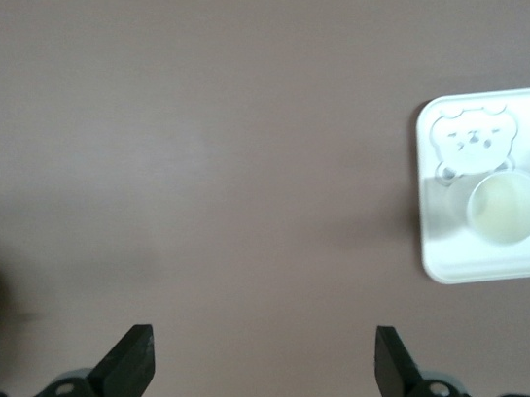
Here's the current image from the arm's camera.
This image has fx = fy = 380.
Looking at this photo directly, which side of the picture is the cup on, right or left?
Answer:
right
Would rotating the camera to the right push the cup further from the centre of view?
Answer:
no
